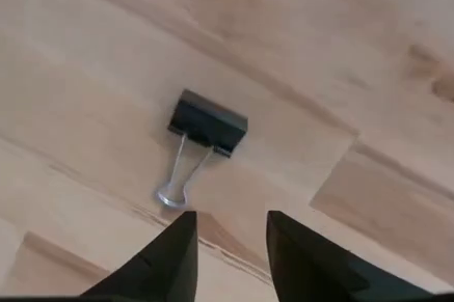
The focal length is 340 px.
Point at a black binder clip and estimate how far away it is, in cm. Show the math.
Pixel: (209, 124)
Opposite edges: (169, 205), (217, 105)
Apparent size = sqrt((217 - 169)^2 + (205 - 105)^2) = 111 px
True size: about 5.4 cm
Distance from the camera = focal length * true size / apparent size = 340 * 5.4 / 111 = 16.5 cm
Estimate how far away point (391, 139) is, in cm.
15.5
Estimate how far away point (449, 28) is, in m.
0.140
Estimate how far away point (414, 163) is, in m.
0.158
